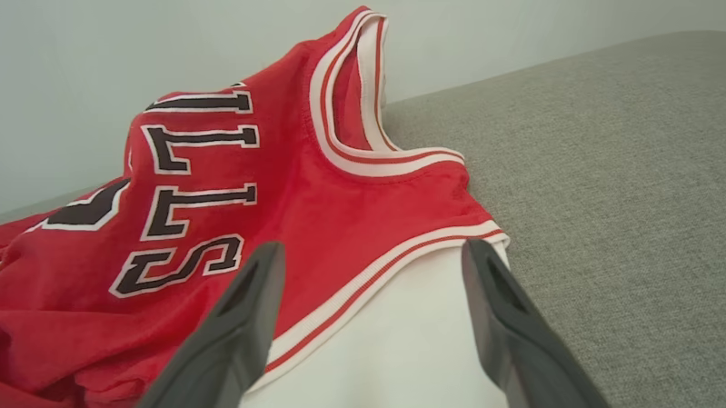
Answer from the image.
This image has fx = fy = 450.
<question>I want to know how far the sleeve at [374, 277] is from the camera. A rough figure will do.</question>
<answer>20 cm</answer>
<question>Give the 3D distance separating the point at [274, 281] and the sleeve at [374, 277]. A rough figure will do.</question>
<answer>10 cm</answer>
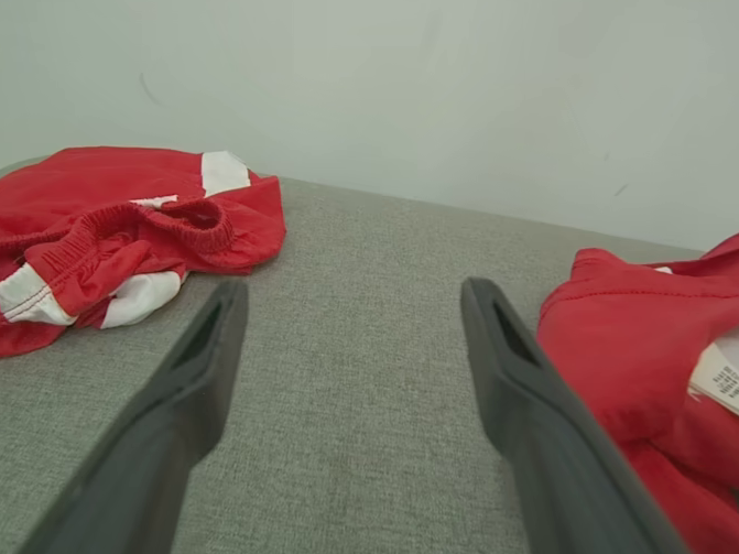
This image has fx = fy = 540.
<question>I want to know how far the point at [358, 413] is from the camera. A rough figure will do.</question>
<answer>24 cm</answer>
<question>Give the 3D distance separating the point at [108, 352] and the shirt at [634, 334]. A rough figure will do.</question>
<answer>23 cm</answer>
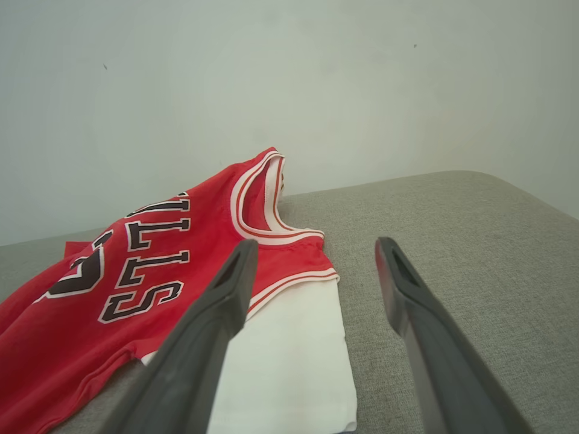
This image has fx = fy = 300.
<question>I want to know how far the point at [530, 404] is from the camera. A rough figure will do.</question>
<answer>15 cm</answer>
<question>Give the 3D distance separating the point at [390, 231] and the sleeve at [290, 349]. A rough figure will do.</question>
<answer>17 cm</answer>
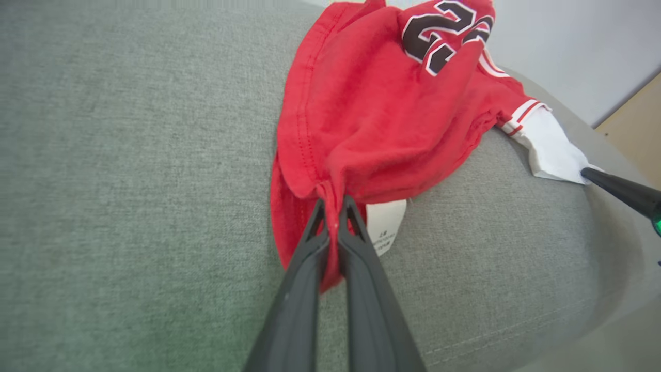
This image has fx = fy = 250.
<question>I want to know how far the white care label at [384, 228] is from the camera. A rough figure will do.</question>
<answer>12 cm</answer>
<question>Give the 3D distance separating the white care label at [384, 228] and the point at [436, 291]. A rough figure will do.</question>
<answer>5 cm</answer>
